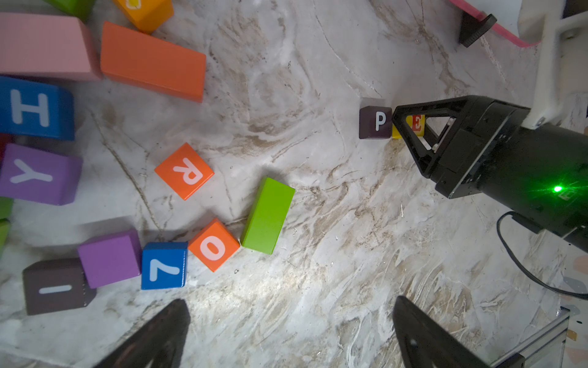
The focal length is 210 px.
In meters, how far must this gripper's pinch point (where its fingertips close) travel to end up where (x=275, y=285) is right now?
0.119

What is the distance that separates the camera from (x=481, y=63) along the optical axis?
0.278 metres

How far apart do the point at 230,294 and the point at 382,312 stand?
196 mm

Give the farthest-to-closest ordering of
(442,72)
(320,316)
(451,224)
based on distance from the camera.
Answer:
(451,224), (442,72), (320,316)

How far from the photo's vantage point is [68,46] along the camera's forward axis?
12.2cm

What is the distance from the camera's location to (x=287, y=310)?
0.705 ft

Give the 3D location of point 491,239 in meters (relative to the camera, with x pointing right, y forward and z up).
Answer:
(0.327, 0.334, -0.075)

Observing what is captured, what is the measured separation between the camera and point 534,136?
0.140m

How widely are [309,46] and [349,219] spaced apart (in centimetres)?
16.7

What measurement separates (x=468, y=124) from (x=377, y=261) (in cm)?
16.5

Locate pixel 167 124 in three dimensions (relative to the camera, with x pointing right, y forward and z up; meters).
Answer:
(-0.095, 0.159, 0.047)

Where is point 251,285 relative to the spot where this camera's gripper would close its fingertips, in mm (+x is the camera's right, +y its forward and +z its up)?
(-38, 103, -36)

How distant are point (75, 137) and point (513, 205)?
0.301m

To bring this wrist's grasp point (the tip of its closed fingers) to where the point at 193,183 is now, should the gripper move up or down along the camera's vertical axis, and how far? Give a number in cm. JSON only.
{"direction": "up", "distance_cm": 5.5}

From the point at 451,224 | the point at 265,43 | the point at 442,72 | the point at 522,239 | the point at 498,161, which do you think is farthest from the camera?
the point at 522,239

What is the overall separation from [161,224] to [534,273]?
0.639 metres

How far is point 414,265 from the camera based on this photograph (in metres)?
0.276

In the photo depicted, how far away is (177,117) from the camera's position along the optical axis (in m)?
0.161

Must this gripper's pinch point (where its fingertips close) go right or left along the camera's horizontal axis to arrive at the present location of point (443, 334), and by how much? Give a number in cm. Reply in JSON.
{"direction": "right", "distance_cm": 5.1}

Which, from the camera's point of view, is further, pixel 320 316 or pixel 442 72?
pixel 442 72

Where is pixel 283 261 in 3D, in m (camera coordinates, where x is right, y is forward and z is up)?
(-0.007, 0.207, -0.067)

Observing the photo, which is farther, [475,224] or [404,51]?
[475,224]

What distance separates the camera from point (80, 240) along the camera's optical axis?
148 mm

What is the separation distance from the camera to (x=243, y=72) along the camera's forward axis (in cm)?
17.4

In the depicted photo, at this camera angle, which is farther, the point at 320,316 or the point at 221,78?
the point at 320,316

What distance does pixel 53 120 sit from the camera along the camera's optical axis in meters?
0.124

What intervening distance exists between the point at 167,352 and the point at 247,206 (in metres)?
0.116
